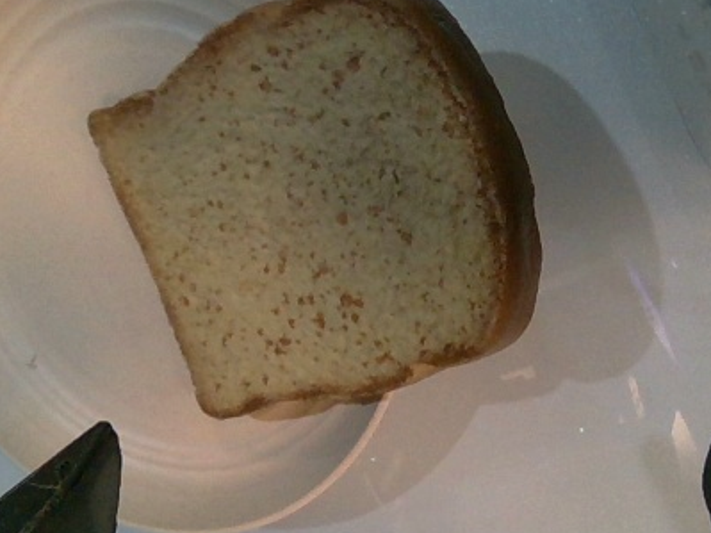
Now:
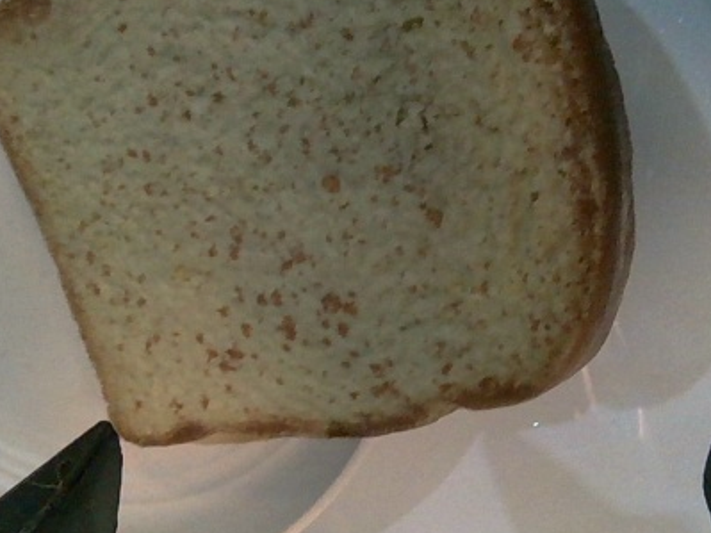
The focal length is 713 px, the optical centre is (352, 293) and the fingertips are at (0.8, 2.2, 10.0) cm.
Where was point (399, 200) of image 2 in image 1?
[384, 227]
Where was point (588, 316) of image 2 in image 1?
[504, 297]
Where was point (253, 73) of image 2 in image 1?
[288, 148]
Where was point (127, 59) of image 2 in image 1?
[205, 140]
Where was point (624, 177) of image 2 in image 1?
[523, 206]
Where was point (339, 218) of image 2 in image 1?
[348, 241]
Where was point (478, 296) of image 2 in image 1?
[437, 289]
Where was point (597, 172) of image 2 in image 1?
[498, 204]
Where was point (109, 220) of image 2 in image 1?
[195, 250]
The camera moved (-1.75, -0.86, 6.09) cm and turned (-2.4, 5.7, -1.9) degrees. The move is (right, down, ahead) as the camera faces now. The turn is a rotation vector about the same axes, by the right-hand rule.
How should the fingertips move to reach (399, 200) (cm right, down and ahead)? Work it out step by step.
In image 1: (384, 227)
Lens distortion: small
Corrected for the turn = (384, 227) rotated by (2.4, -5.7, 1.9) degrees = (316, 197)
Parallax in x = 316 - 399 = -83 px
Pixels from centre = 316 - 352 = -36 px
Depth = (focal length × move right - pixels from centre × move ahead) / parallax = (713 × (-1.75) - (-36) × 6.09) / (-83) = (-1247.75 - (-219.24)) / (-83) = -1028.51 / (-83) = 12.4 cm
Right of the camera = (x - centre x) × depth / focal length = (399 - 352) × 12.4 / 713 = 0.8 cm
Down from the camera = (y - centre y) × depth / focal length = (200 - 293) × 12.4 / 713 = -1.6 cm
Offset = (right, down, depth) - fingertips = (0.8, -1.6, 12.4) - (0.8, 2.2, 10.0) = (0.0, -3.8, 2.4) cm
Between the fingers? no
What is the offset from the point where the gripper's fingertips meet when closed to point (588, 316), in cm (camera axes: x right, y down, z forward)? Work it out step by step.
In image 1: (504, 297)
Lens distortion: small
Corrected for the turn = (504, 297) rotated by (2.4, -5.7, 1.9) degrees = (431, 271)
Parallax in x = 431 - 588 = -157 px
Pixels from centre = 431 - 352 = 79 px
Depth = (focal length × move right - pixels from centre × move ahead) / parallax = (713 × (-1.75) - 79 × 6.09) / (-157) = (-1247.75 - 481.11) / (-157) = -1728.86 / (-157) = 11.0 cm
Right of the camera = (x - centre x) × depth / focal length = (588 - 352) × 11.0 / 713 = 3.6 cm
Down from the camera = (y - centre y) × depth / focal length = (316 - 293) × 11.0 / 713 = 0.4 cm
Offset = (right, down, depth) - fingertips = (3.6, 0.4, 11.0) - (0.8, 2.2, 10.0) = (2.8, -1.8, 1.0) cm
Between the fingers? no
